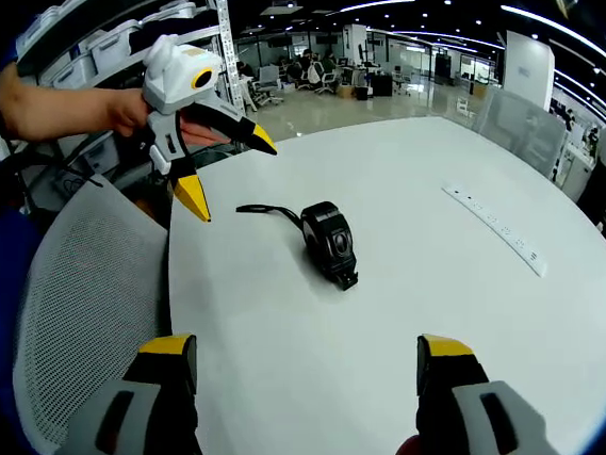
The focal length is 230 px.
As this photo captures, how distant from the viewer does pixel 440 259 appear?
0.986ft

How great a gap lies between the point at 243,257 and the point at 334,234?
0.158 m

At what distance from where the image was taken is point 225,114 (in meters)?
0.231

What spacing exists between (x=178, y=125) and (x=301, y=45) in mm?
6681

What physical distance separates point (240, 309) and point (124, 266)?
0.199 m

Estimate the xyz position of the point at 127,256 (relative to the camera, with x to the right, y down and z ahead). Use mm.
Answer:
(-283, 45, 283)

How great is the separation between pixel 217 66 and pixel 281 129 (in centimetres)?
316.3

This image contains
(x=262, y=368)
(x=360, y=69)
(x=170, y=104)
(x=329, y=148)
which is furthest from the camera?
(x=360, y=69)

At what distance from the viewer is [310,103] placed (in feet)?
13.248

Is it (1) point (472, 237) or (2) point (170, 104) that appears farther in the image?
(1) point (472, 237)

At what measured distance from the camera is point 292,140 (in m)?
0.681

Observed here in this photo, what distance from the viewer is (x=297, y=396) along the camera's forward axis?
0.630 feet

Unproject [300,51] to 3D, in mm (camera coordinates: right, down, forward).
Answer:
(-35, -4847, 4861)

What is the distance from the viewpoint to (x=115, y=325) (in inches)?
7.70

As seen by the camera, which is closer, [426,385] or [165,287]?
[426,385]

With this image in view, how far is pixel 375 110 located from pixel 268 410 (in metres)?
4.117

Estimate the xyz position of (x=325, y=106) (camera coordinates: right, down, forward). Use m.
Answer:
(0.424, -2.272, 3.794)

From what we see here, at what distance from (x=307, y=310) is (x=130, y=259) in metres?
0.291

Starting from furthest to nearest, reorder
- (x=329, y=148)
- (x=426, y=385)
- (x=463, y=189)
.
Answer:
(x=329, y=148), (x=463, y=189), (x=426, y=385)

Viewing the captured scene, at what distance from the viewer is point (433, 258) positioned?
30.4 cm

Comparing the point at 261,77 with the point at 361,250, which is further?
the point at 261,77

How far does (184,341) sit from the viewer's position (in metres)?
0.087

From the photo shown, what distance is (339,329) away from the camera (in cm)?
24.7
